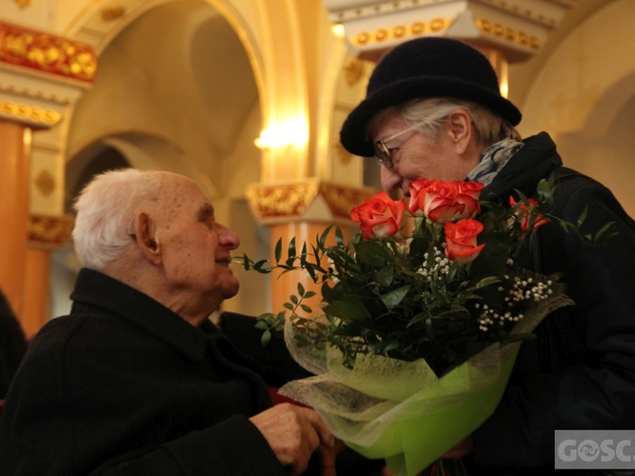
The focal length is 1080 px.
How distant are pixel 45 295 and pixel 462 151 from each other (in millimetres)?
12206

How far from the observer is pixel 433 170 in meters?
2.50

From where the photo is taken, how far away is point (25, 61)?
849 cm

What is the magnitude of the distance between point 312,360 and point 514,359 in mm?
423

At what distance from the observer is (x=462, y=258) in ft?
6.41

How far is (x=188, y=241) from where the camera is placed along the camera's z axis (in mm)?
2889

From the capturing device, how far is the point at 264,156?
11504 millimetres

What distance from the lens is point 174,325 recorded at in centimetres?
279

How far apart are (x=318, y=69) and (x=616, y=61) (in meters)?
3.24

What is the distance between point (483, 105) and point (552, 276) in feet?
1.88

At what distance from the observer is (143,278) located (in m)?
2.86

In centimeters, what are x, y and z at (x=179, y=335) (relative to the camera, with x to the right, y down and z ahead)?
(-36, 25, 278)

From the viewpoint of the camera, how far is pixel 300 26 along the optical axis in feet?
36.4

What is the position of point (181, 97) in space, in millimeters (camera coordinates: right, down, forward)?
(-2002, -2065, 15842)

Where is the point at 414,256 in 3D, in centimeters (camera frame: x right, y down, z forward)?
(19, 4, 205)

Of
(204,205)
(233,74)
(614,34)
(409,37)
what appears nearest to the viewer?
(204,205)

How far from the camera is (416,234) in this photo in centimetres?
206

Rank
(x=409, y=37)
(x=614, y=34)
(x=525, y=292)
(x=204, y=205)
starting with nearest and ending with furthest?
(x=525, y=292) → (x=204, y=205) → (x=409, y=37) → (x=614, y=34)

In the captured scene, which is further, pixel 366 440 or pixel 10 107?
pixel 10 107

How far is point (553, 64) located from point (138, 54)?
6117 millimetres

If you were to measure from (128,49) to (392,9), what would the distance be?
10.1 m

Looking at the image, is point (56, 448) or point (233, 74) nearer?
point (56, 448)

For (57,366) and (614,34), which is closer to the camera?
(57,366)
